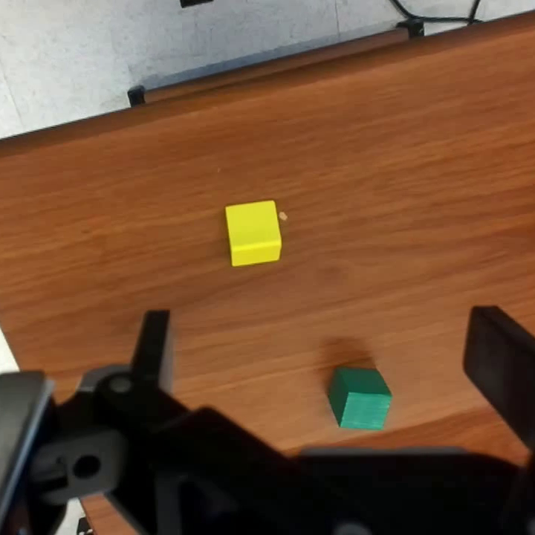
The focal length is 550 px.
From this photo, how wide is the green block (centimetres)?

4.3

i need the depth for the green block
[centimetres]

37.6

